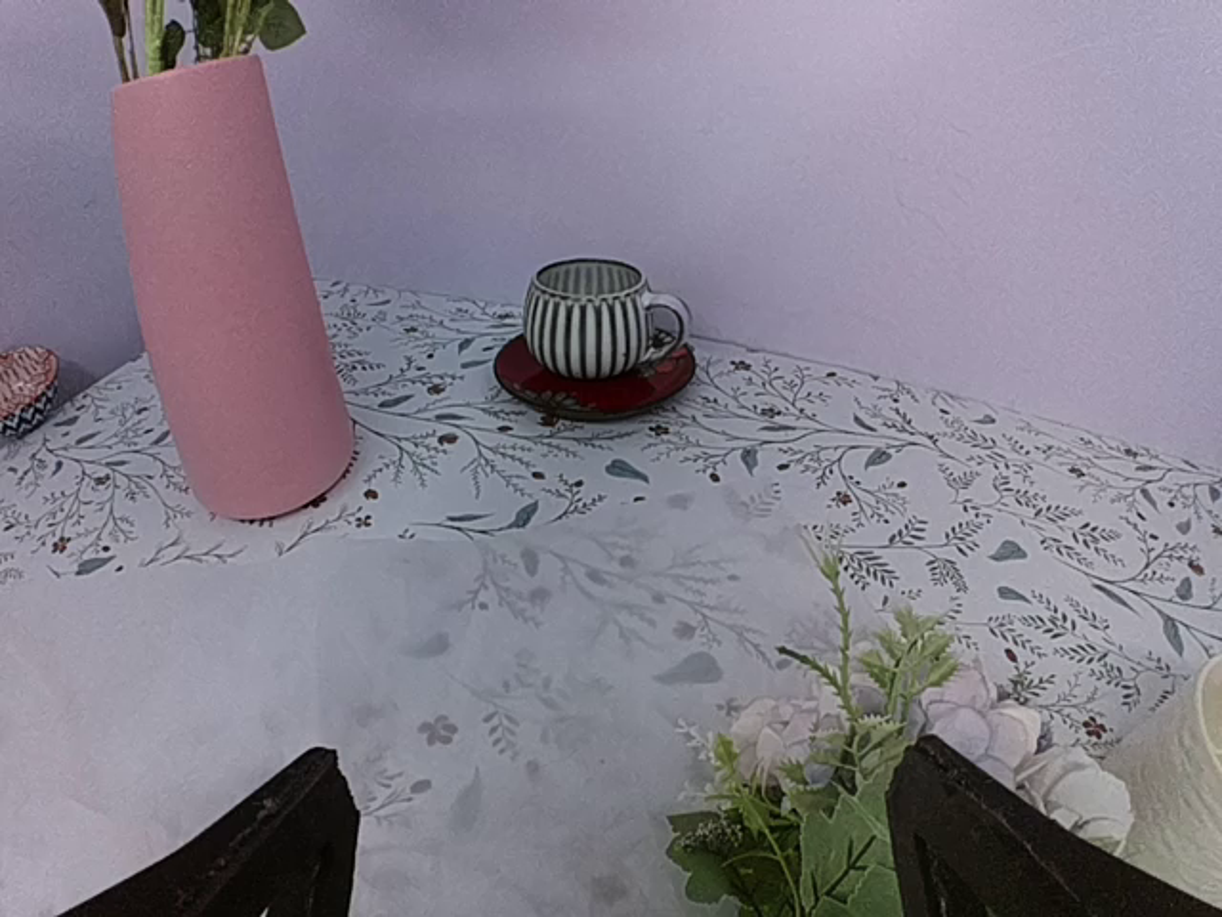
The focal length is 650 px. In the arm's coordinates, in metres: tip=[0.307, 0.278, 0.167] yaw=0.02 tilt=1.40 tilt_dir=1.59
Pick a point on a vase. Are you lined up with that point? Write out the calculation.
Vase: pixel (226, 300)
Spot straight below the gripper: below the image
Gap right in the image ≈ -0.202 m
Gap up in the image ≈ 0.244 m
Image right, in the arm's axes = (cos(yaw), sin(yaw)) = (cos(0.02), sin(0.02)) = (1.000, 0.020)
Image up, in the arm's axes = (-sin(yaw), cos(yaw)) = (-0.020, 1.000)
Move = gap right × image right + gap up × image up = -0.202 × (1.000, 0.020) + 0.244 × (-0.020, 1.000) = (-0.207, 0.240) m
New position = tip + move = (0.307, 0.278) + (-0.207, 0.240) = (0.100, 0.518) m
Length of the move = √((-0.207)² + 0.240²) = 0.317 m
Lined up (within 0.02 m)? 0.317 ≥ 0.02, so no
